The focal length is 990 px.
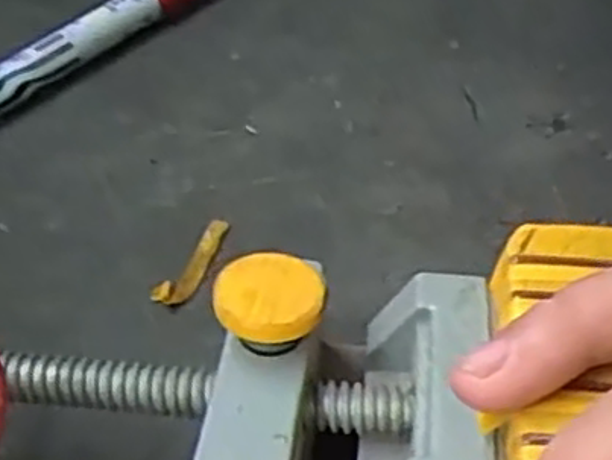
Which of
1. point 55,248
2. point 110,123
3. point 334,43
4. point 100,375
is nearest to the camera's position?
point 100,375

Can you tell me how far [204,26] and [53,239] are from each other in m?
0.126

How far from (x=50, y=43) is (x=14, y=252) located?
0.094m

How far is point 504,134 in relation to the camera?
1.160 ft

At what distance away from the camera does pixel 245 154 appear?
0.342 metres

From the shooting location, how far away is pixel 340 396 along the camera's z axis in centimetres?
22.3

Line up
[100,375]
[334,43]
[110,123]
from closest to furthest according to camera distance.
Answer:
[100,375] → [110,123] → [334,43]

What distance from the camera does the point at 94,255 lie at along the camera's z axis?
1.010 feet

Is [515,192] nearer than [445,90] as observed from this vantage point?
Yes

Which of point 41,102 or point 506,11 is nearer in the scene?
point 41,102

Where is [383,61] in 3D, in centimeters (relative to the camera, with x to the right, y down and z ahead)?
(3.0, -6.5, 38.4)

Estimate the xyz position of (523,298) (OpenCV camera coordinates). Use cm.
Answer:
(4.7, 1.5, 21.0)

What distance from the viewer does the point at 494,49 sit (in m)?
0.393

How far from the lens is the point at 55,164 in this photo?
0.337 m

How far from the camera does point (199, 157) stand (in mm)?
341

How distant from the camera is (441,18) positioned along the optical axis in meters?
0.408

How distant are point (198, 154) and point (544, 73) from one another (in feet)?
0.459

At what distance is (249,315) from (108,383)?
0.135ft

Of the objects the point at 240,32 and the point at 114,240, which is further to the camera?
the point at 240,32

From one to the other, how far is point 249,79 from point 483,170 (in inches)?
3.84

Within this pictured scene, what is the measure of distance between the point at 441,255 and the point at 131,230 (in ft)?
0.322

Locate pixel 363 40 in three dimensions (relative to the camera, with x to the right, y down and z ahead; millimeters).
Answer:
(23, -75, 394)

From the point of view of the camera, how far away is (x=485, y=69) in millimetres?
383
